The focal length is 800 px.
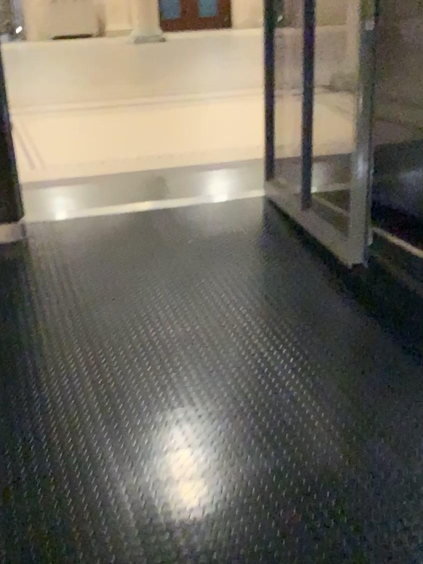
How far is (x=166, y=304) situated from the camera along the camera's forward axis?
3.12m

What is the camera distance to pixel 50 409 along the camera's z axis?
2.44 meters

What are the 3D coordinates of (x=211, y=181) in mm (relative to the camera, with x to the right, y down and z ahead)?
(-2, -576, 4612)

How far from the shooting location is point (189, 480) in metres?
2.10

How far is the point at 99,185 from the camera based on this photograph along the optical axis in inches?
181

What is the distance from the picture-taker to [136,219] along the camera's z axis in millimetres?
4370

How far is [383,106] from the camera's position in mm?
3036

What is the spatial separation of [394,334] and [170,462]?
1.07m

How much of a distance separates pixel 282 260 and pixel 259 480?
63.1 inches

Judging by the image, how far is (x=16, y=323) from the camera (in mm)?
2931

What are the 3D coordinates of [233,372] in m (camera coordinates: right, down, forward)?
(0.07, 0.30, 2.62)

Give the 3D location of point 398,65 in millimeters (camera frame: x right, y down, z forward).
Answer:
(681, -788, 2962)

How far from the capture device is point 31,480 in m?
2.11

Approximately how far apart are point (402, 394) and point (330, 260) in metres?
1.14

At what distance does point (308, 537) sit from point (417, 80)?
1771mm

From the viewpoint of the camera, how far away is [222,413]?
240cm
